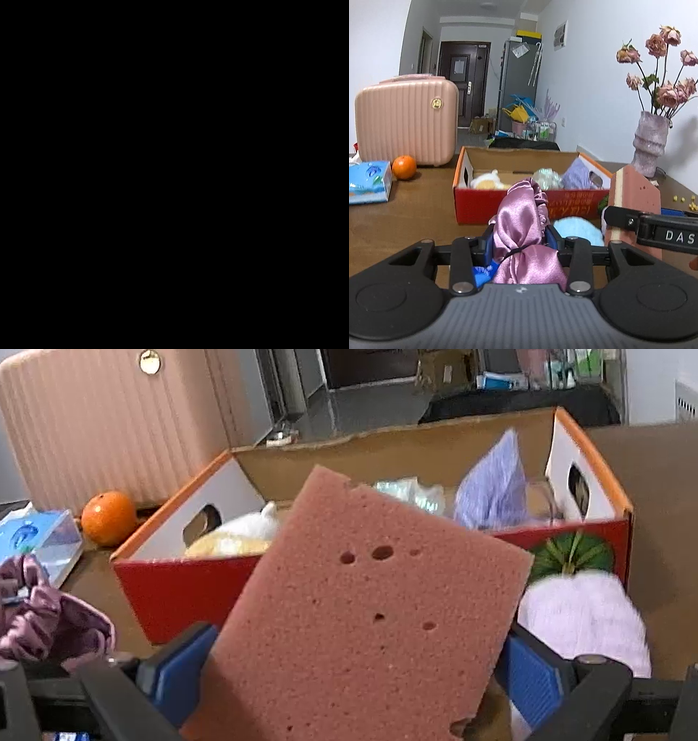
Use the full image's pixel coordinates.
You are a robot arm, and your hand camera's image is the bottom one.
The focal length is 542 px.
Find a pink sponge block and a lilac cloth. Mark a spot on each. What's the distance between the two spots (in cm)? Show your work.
Pink sponge block: at (363, 620), depth ≈ 12.4 cm
Lilac cloth: at (494, 489), depth ≈ 33.1 cm
Difference in the image plane ≈ 9.2 cm
Depth difference = 33.1 - 12.4 = 20.7 cm
Total distance = sqrt(difference in the image plane^2 + depth difference^2) = sqrt(9.2^2 + 20.7^2) = 22.7 cm
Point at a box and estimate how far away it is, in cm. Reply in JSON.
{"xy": [182, 591], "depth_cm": 32.7}
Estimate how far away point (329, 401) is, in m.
4.479
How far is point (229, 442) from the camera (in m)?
0.599
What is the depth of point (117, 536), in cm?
53.4
